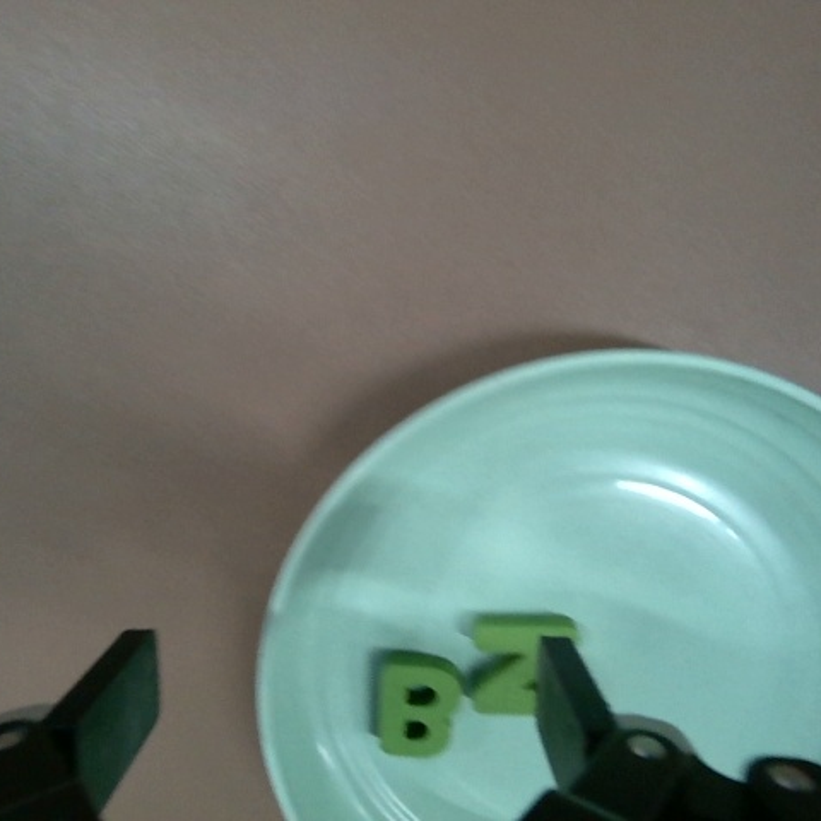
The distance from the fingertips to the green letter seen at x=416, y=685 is 4.3 cm.
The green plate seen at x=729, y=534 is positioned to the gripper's right.
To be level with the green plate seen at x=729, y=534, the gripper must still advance 3.0 cm.
